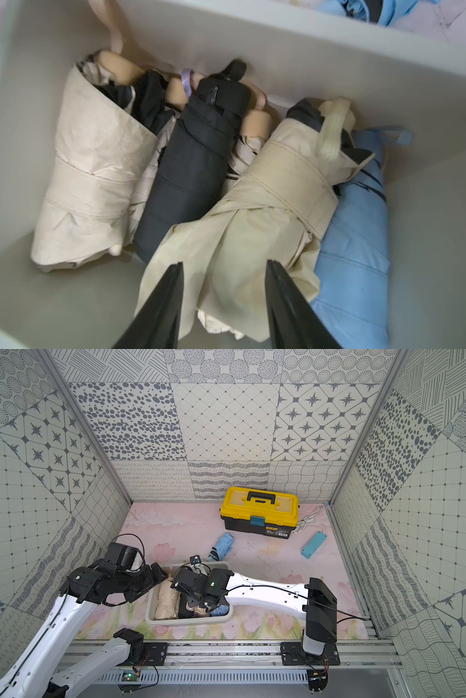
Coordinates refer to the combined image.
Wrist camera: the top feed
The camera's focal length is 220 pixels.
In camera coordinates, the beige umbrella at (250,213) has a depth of 13 cm.
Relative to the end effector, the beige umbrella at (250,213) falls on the right.
